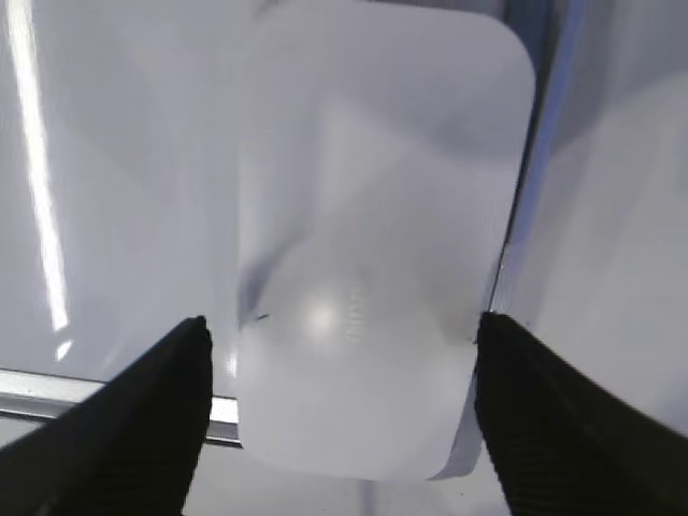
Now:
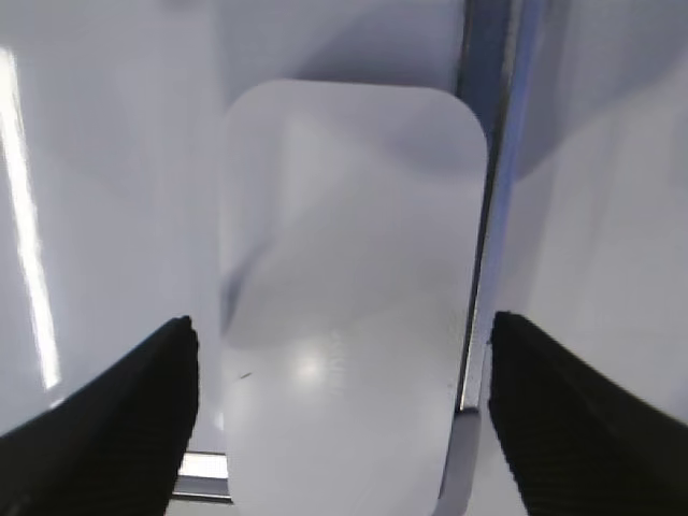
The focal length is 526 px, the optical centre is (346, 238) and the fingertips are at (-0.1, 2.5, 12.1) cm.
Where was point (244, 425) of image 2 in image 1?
[257, 381]
